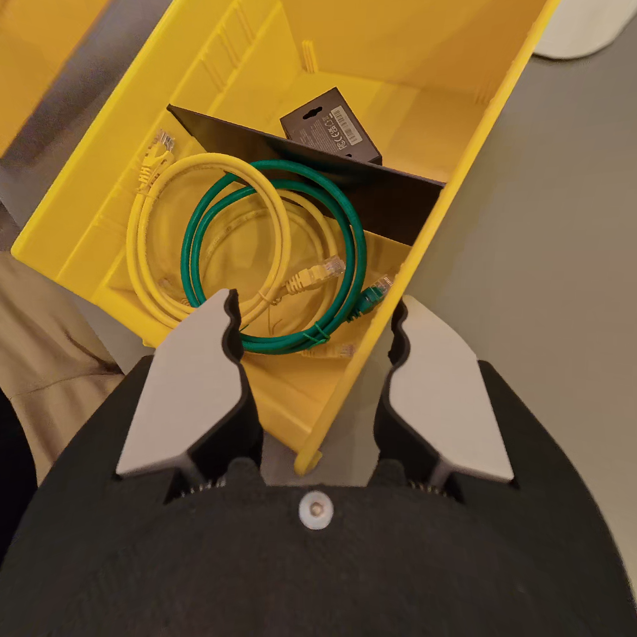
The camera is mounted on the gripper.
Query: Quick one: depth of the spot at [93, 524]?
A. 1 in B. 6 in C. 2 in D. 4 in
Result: C
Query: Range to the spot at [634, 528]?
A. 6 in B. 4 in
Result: A
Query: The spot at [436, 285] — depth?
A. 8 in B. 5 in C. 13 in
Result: A
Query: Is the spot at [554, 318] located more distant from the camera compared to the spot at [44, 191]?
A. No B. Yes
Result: A
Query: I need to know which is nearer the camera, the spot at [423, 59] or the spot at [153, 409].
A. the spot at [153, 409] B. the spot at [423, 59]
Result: A
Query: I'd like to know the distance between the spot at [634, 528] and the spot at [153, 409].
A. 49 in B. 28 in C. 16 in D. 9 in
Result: D
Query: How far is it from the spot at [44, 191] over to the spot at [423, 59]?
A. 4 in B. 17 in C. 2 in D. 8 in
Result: B
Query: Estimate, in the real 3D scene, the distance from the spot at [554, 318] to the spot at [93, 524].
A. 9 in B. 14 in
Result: A
